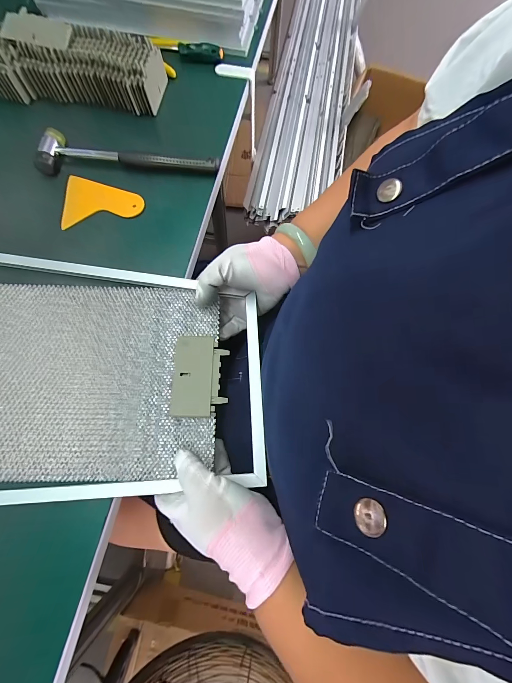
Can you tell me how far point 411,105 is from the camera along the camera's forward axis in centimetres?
88.3

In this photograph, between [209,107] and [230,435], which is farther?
[209,107]

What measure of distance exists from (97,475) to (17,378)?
0.13 meters

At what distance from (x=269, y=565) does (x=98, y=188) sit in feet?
1.51

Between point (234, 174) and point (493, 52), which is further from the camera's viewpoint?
point (234, 174)

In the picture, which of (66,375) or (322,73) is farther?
(322,73)

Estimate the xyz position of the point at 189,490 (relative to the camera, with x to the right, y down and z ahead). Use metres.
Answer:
(-0.054, 0.122, 0.241)

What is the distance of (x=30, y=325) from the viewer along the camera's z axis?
0.32 m

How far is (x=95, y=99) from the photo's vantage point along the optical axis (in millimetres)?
432

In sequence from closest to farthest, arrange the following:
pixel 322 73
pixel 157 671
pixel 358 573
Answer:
pixel 358 573, pixel 157 671, pixel 322 73

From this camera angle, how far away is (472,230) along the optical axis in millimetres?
139

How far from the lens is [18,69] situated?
16.01 inches

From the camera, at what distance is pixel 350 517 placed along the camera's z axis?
0.13 metres

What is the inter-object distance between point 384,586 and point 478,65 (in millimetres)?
299

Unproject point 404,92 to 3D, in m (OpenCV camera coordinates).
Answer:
(0.428, -0.715, 0.851)

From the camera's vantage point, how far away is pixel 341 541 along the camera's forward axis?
0.13 metres

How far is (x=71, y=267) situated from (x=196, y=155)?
1.957 ft

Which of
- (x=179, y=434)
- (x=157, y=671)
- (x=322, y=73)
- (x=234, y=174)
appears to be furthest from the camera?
(x=234, y=174)

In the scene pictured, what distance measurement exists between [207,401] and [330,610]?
0.20 metres

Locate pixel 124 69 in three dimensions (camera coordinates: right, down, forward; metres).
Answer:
(-0.176, -0.364, 0.396)

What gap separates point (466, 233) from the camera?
0.14 meters

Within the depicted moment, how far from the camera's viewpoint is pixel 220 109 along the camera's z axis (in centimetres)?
64.4

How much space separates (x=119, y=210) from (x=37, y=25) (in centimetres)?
28.6
